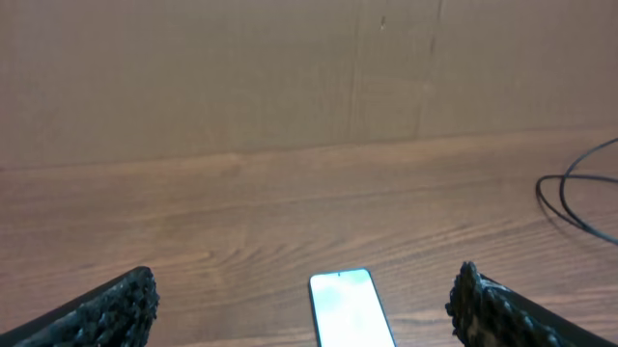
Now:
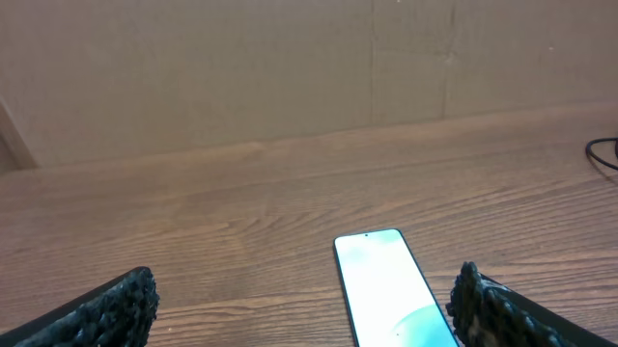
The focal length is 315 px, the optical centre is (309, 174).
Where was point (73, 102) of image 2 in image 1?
[40, 107]
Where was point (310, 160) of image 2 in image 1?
[288, 181]
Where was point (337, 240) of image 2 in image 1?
[312, 278]
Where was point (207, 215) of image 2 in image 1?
[187, 242]
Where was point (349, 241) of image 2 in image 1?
[323, 281]
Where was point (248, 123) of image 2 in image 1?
[227, 136]
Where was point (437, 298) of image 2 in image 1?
[397, 342]
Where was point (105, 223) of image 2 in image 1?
[83, 246]
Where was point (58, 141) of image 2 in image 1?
[22, 144]
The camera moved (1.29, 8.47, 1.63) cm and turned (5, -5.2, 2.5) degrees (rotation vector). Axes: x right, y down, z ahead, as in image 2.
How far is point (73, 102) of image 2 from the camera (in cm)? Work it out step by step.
In image 1: (40, 107)
Lens distortion: small
Corrected for the turn = (40, 107) rotated by (-5, 5.2, -2.5) degrees = (87, 149)
Shift in y = 149 - 102 = 47 px
Pixels from centre = 149 - 174 = -25 px
Depth = (focal length · move down - pixels from centre · move ahead) / shift = (315 · 8.47 - (-25) · 1.63) / 47 = (2668.05 - (-40.75)) / 47 = 2708.8 / 47 = 57.6 cm
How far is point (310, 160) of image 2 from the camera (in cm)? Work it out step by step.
In image 1: (288, 181)
Lens distortion: small
Corrected for the turn = (288, 181) rotated by (-5, 5.2, -2.5) degrees = (318, 209)
Shift in y = 209 - 160 = 49 px
Pixels from centre = 209 - 174 = 35 px
Depth = (focal length · move down - pixels from centre · move ahead) / shift = (315 · 8.47 - 35 · 1.63) / 49 = (2668.05 - 57.05) / 49 = 2611 / 49 = 53.3 cm
